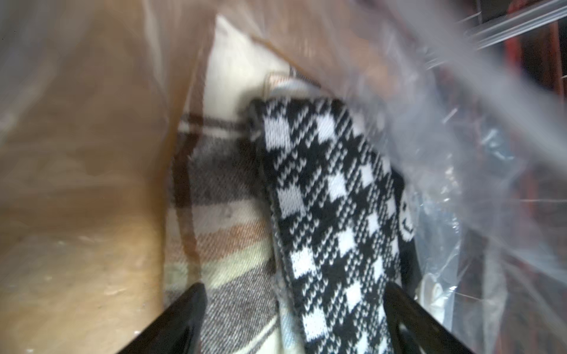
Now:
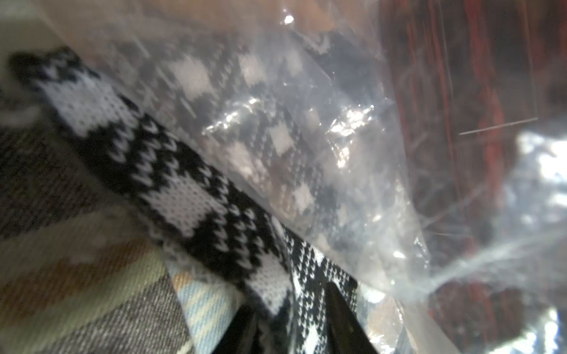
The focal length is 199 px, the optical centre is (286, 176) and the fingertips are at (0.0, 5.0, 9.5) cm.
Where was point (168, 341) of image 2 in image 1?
[267, 309]
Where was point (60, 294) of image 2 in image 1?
[232, 249]
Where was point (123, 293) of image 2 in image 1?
[253, 261]
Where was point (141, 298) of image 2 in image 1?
[260, 269]
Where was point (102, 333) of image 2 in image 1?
[241, 287]
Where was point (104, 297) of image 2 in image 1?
[246, 260]
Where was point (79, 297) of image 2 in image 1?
[238, 255]
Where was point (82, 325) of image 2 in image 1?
[235, 277]
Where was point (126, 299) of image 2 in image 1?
[254, 266]
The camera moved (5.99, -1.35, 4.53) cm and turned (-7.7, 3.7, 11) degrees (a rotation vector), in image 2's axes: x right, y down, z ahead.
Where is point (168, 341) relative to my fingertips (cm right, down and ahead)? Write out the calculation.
Match in image 1: (267, 309)
Lens distortion: small
Without the rotation = (267, 309) rotated by (7.7, -3.7, -11) degrees = (277, 276)
Parallax in x = 277 - 168 = 109 px
Pixels from centre = 277 - 286 = -9 px
Depth = (focal length * move right - pixels from centre * move ahead) / parallax = (199 * 5.99 - (-9) * 4.53) / 109 = (1192.01 - (-40.77)) / 109 = 1232.78 / 109 = 11.3 cm
Right of the camera ≈ -6.7 cm
Down from the camera ≈ 8.8 cm
Offset = (right, down, depth) - fingertips = (-6.7, 8.8, 11.3) - (0.0, 5.0, 9.5) = (-6.7, 3.8, 1.8) cm
Is that point where the fingertips would close? no
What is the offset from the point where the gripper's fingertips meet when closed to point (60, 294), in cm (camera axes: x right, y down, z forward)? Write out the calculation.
Match in image 1: (232, 249)
Lens distortion: small
Without the rotation = (232, 249) rotated by (7.7, -3.7, -11) degrees = (233, 231)
Parallax in x = 233 - 60 = 173 px
Pixels from centre = 233 - 286 = -53 px
Depth = (focal length * move right - pixels from centre * move ahead) / parallax = (199 * 5.99 - (-53) * 4.53) / 173 = (1192.01 - (-240.09)) / 173 = 1432.1 / 173 = 8.3 cm
Right of the camera ≈ -9.5 cm
Down from the camera ≈ 4.6 cm
Offset = (right, down, depth) - fingertips = (-9.5, 4.6, 8.3) - (0.0, 5.0, 9.5) = (-9.5, -0.4, -1.2) cm
Is that point where the fingertips would close? no
